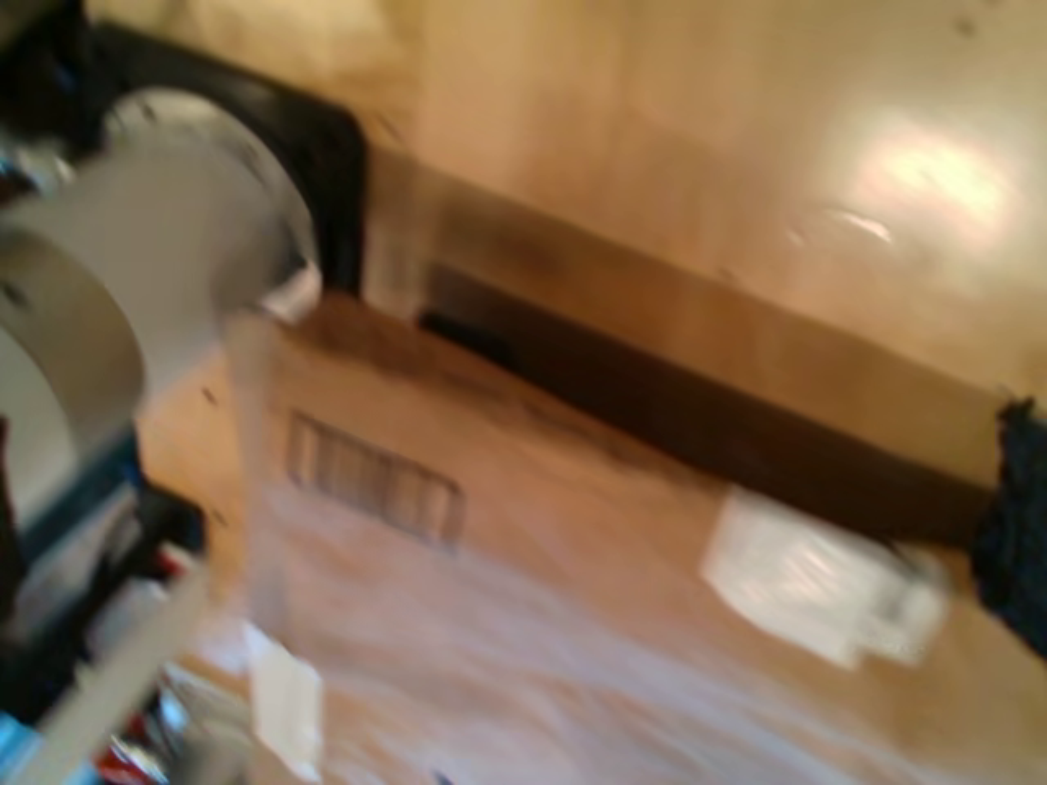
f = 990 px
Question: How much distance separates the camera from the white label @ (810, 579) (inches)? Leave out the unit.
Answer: 14.5

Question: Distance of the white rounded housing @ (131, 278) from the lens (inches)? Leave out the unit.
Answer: 15.1

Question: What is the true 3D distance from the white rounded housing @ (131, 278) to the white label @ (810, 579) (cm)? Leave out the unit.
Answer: 28.0

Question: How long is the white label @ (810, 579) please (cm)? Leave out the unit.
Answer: 8.5

